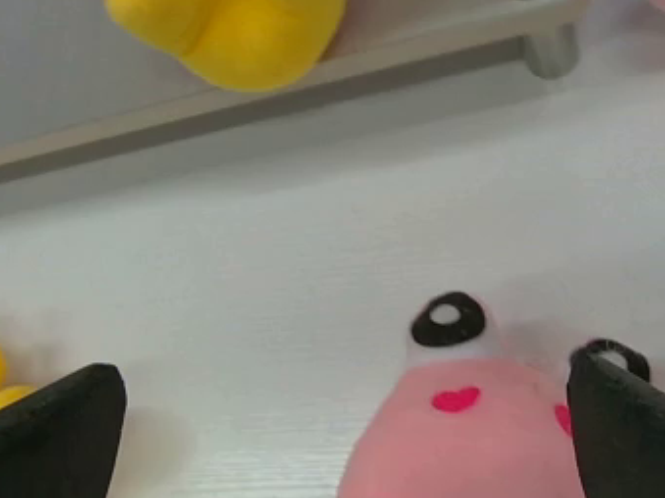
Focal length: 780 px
What's the range from the camera to the point at (524, 112) in cm? Answer: Measured from the camera, the point at (524, 112) is 36 cm away.
Length of the straight line joining the point at (338, 61) and the point at (524, 112) in cm? Answer: The segment joining the point at (338, 61) and the point at (524, 112) has a length of 9 cm.
Tell me which of the point at (85, 175) and the point at (338, 61) is more distant from the lens. Answer: Out of the point at (85, 175) and the point at (338, 61), the one further from the camera is the point at (85, 175).
